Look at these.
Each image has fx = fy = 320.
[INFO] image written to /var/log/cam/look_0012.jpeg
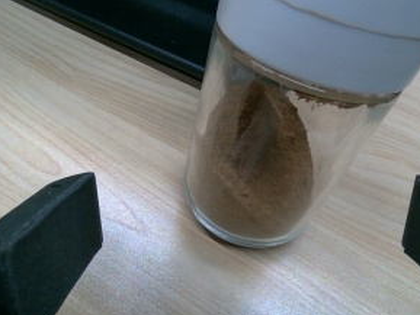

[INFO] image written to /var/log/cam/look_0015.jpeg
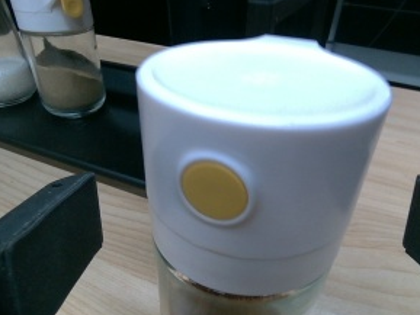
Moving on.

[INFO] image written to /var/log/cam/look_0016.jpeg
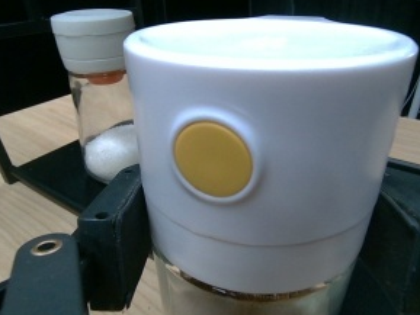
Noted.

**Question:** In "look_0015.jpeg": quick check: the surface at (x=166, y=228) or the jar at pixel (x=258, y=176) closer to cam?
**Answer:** jar at pixel (x=258, y=176)

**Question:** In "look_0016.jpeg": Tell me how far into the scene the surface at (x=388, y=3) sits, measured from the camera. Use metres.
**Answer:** 1.580

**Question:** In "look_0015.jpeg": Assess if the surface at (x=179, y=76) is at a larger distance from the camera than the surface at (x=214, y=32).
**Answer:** no

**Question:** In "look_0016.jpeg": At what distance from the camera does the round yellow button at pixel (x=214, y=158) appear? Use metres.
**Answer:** 0.045

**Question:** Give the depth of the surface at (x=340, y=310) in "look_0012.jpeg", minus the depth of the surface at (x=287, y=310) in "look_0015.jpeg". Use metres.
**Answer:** 0.034

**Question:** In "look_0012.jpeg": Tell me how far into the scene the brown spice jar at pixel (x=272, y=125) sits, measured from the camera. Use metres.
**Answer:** 0.087

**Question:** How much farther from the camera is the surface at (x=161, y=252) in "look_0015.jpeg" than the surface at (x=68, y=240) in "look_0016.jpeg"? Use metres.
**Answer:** 0.022

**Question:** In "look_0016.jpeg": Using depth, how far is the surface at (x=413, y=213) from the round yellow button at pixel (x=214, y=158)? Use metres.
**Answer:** 0.048

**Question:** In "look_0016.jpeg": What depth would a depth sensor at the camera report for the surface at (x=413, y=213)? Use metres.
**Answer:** 0.065

